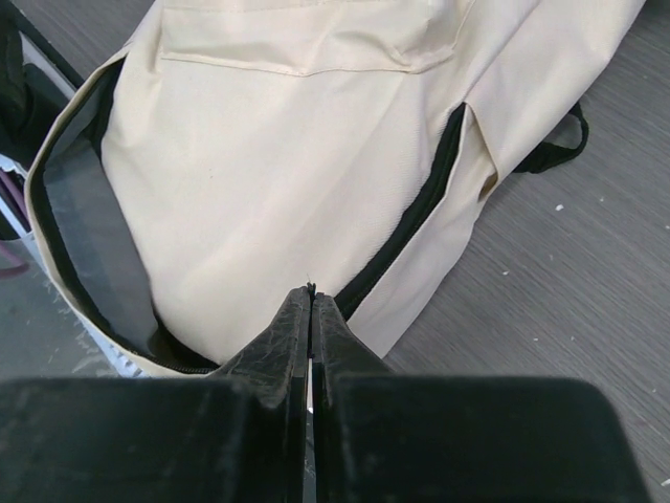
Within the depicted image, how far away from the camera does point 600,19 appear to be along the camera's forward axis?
0.891 ft

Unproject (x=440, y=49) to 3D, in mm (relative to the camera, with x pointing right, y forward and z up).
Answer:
(57, 248, 110)

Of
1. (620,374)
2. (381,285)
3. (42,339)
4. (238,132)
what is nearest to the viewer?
(381,285)

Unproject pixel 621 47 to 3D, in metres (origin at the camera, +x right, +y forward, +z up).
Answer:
(0.220, 0.353, 0.157)

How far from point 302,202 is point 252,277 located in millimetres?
51

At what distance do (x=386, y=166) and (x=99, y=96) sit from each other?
231 millimetres

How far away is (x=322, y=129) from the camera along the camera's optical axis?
0.253m

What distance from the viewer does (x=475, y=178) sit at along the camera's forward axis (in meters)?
0.260

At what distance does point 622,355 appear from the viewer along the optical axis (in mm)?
305

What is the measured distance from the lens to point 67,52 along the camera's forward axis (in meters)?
0.446

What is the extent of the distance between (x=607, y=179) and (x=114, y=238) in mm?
351

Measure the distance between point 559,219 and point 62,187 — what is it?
36.3 centimetres

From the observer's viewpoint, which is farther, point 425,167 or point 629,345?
point 629,345

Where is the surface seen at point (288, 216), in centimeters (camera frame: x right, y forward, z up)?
(-2.6, 25.4, 2.0)

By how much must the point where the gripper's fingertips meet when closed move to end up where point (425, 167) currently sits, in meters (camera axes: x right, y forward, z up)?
(0.056, 0.095, 0.062)

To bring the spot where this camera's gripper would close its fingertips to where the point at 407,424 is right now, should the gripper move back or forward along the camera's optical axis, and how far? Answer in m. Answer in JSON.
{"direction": "back", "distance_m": 0.117}

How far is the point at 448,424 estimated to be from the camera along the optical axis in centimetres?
3.3

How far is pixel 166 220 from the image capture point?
0.286 metres

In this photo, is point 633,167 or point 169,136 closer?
point 169,136

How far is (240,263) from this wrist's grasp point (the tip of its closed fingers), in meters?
0.119

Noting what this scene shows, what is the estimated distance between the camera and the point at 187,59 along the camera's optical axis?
0.294 m

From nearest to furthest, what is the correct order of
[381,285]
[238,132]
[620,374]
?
[381,285]
[238,132]
[620,374]

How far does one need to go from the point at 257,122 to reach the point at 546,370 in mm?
251

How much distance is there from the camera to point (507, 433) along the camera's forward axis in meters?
0.033

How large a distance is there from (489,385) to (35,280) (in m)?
0.452

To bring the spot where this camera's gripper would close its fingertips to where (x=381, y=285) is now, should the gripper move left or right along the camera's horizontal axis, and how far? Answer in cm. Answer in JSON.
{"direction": "right", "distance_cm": 3.3}
